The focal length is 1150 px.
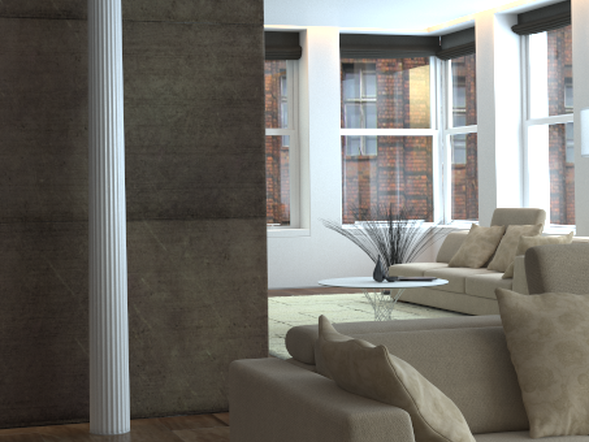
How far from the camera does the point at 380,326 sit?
376 cm

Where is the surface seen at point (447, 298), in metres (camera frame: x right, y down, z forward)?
(1.36, 0.69, 10.41)

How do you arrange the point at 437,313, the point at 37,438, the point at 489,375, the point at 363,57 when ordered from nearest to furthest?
the point at 489,375 < the point at 37,438 < the point at 437,313 < the point at 363,57

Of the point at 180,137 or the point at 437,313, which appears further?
the point at 437,313

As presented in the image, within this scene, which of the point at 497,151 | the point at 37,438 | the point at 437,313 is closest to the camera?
the point at 37,438

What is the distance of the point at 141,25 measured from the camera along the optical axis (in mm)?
5766

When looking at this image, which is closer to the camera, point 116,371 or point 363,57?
point 116,371

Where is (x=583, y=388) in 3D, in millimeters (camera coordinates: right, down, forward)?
(869, 502, 3552)

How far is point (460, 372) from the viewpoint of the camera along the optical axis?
3.62 meters

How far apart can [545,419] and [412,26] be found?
10.2m

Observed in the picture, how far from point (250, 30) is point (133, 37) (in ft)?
2.05

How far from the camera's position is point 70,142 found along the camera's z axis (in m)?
5.66

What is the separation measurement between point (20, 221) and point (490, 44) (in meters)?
7.94

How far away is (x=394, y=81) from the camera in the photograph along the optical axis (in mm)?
14095

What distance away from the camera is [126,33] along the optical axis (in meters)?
5.74

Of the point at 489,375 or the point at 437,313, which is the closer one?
the point at 489,375

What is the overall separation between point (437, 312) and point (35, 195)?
18.2 ft

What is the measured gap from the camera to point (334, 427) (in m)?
2.93

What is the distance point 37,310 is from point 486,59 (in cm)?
801

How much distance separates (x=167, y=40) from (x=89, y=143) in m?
0.73

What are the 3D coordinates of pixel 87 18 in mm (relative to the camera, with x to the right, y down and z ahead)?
(-1031, -1008, 5672)

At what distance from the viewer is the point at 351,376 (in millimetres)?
3078

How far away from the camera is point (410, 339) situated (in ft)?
11.9
